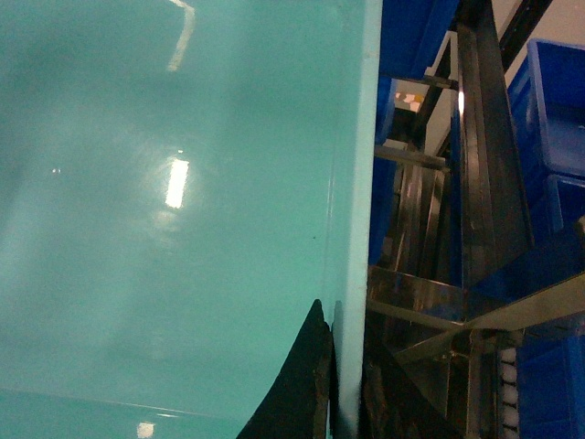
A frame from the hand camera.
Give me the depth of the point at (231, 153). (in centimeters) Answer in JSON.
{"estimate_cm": 18.7}
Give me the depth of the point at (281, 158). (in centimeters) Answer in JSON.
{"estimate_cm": 18.6}
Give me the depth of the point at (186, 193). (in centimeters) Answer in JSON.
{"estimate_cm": 18.3}
